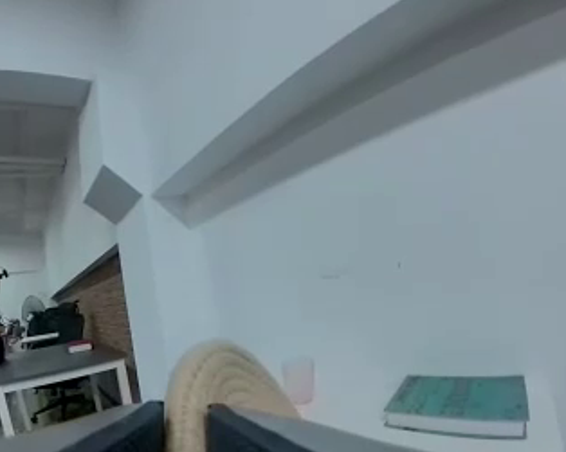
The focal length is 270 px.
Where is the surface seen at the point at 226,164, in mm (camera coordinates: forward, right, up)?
(928, -186, 214)

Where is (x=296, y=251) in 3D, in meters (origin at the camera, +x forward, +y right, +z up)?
(0.775, 0.038, -0.069)

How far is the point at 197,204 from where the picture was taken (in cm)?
104.7

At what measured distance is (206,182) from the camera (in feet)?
3.31

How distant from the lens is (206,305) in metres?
1.02

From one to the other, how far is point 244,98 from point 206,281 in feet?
2.22

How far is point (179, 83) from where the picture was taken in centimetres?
85.7

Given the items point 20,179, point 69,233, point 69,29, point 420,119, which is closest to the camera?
point 420,119

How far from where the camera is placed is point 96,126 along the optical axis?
96.1 centimetres

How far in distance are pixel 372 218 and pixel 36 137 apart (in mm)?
3467

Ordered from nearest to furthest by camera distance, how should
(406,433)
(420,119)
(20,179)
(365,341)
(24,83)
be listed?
1. (406,433)
2. (420,119)
3. (365,341)
4. (24,83)
5. (20,179)

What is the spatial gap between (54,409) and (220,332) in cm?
253.3

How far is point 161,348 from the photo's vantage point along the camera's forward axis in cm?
89.0

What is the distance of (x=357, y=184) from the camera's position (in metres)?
0.67

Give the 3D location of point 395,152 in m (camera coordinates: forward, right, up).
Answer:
(0.619, 0.249, 0.161)

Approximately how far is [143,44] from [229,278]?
112.0 centimetres

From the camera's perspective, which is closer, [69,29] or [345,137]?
[345,137]

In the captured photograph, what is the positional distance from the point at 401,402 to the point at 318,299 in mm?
325

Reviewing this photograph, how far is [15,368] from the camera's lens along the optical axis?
953mm

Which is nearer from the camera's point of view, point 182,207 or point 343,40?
point 343,40

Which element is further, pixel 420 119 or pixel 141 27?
pixel 141 27

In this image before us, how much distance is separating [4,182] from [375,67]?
439.4 centimetres

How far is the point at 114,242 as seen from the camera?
4.624 feet
